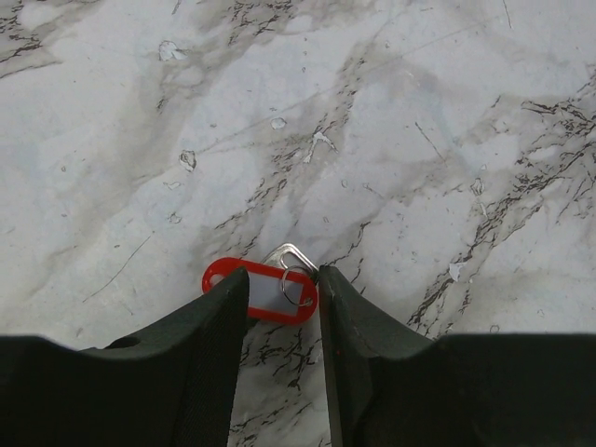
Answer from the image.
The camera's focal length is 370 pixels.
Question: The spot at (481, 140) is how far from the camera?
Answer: It's roughly 18.2cm from the lens.

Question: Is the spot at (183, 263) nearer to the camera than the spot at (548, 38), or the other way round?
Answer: The spot at (183, 263).

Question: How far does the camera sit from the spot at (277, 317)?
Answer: Its depth is about 15.4cm.

